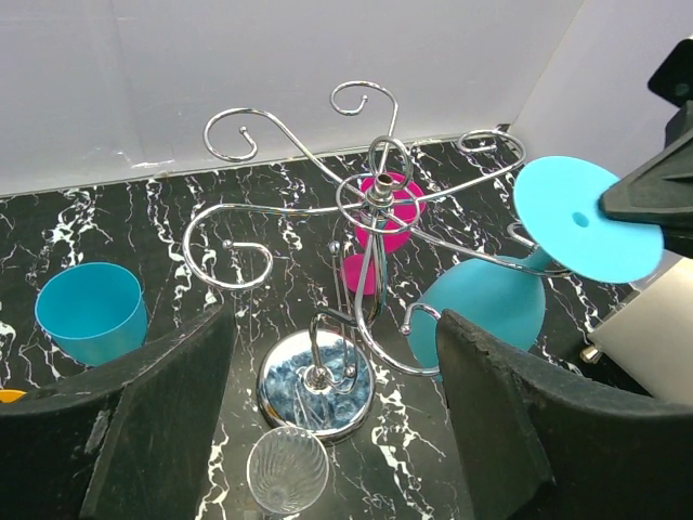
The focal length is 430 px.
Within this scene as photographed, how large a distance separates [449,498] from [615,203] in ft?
1.304

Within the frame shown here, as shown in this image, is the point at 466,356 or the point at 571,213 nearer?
the point at 466,356

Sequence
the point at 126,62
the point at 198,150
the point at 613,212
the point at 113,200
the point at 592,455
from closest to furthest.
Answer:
the point at 592,455 → the point at 613,212 → the point at 126,62 → the point at 113,200 → the point at 198,150

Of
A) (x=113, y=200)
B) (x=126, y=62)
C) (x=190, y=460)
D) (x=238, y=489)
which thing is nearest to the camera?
(x=190, y=460)

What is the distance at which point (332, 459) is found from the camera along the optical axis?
47.9cm

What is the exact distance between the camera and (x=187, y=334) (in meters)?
0.115

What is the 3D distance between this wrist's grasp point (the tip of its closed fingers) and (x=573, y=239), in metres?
0.125

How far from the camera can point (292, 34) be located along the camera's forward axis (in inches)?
24.93

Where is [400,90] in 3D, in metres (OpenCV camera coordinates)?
(0.114, -0.321, 0.788)

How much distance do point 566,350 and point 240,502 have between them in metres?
0.491

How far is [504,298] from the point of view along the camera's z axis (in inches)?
10.60

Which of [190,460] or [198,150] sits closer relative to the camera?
[190,460]

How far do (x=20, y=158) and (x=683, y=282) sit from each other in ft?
2.876

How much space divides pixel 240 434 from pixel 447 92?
72.0 centimetres

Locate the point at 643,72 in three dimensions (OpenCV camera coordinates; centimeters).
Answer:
(50.1, -31.3, 68.7)

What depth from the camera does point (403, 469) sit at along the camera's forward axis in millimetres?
484

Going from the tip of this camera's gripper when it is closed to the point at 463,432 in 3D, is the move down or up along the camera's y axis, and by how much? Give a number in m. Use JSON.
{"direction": "down", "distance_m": 0.028}

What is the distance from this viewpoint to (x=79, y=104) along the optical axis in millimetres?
595

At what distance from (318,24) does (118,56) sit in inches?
11.39

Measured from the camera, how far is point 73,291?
398mm

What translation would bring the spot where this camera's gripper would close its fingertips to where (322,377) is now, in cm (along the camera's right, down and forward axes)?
(-1.8, 11.6, 35.0)

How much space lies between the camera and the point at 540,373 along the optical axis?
3.46 inches

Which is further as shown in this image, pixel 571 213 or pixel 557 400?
pixel 571 213

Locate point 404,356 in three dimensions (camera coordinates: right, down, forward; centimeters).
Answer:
(8.9, 12.7, 57.2)

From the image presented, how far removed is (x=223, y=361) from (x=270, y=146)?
2.235 ft

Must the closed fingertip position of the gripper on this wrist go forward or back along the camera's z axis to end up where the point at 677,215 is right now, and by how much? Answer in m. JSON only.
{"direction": "forward", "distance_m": 0.052}

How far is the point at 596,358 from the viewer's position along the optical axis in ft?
1.964
